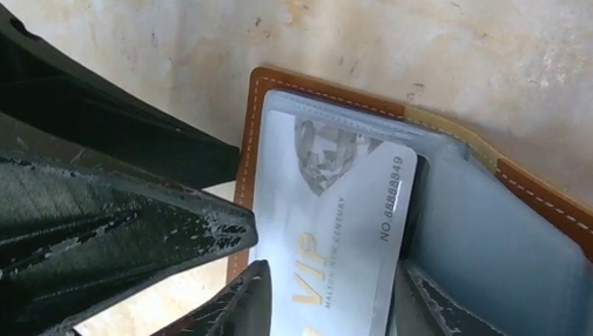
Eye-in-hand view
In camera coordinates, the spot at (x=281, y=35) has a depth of 17.3 cm.
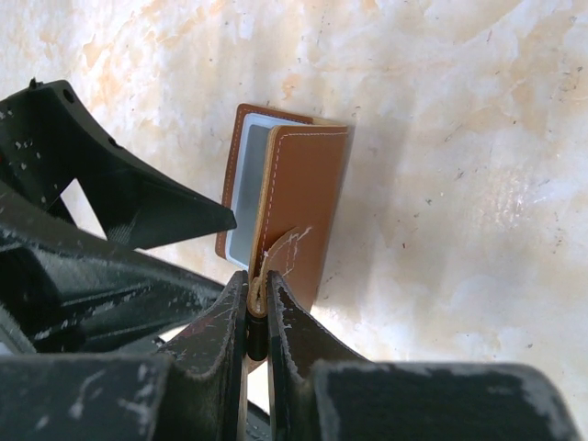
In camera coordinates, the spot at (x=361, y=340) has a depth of 21.5 cm.
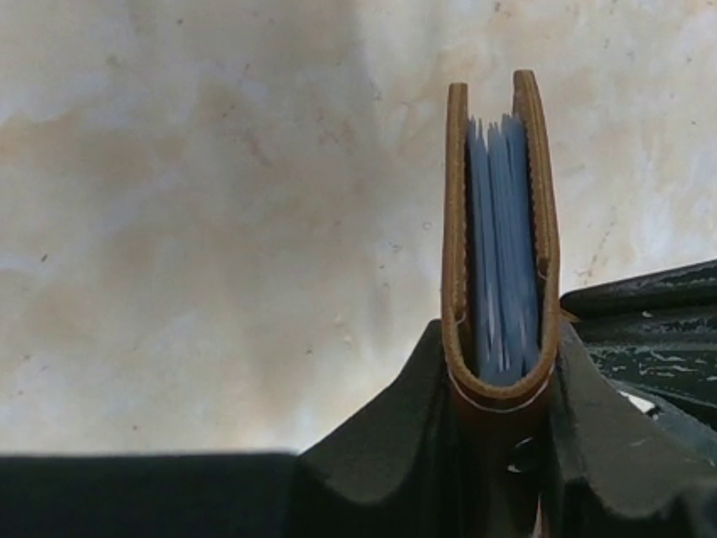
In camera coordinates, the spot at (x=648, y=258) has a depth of 31.5 cm.
